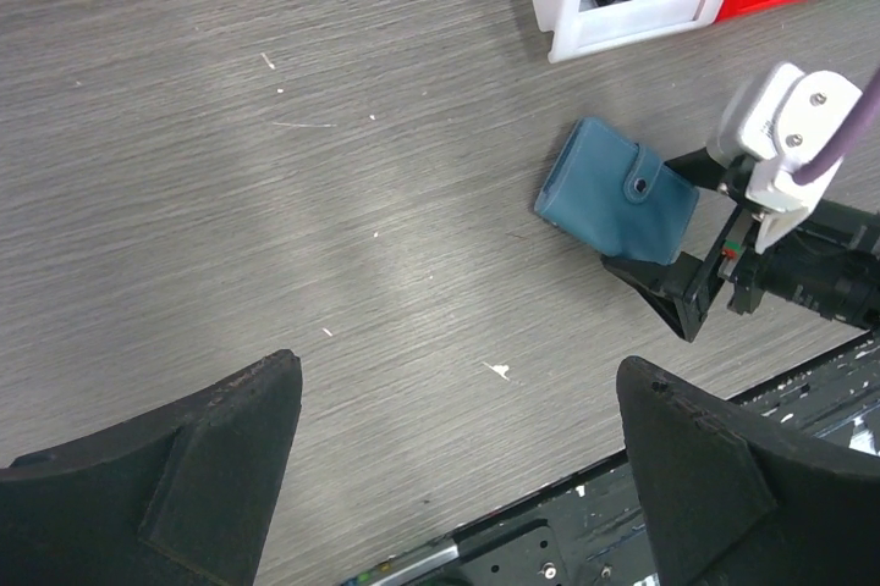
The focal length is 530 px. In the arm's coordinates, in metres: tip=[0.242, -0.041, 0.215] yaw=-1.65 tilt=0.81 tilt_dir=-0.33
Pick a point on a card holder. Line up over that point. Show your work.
Card holder: at (615, 198)
Spot straight below the gripper: (380, 296)
Error right in the picture ≈ 0.154 m
Error up in the picture ≈ 0.064 m
Picture right, in the arm's axes = (cos(yaw), sin(yaw)) = (cos(-1.65), sin(-1.65)) = (-0.079, -0.997)
Picture up, in the arm's axes = (-sin(yaw), cos(yaw)) = (0.997, -0.079)
Move = error right × picture right + error up × picture up = 0.154 × (-0.079, -0.997) + 0.064 × (0.997, -0.079) = (0.052, -0.159) m
Goal = tip + move = (0.242, -0.041) + (0.052, -0.159) = (0.294, -0.200) m
Distance to move = √(0.052² + (-0.159)²) = 0.167 m
Lined up before the move (within 0.02 m)? 0.167 ≥ 0.02, so no
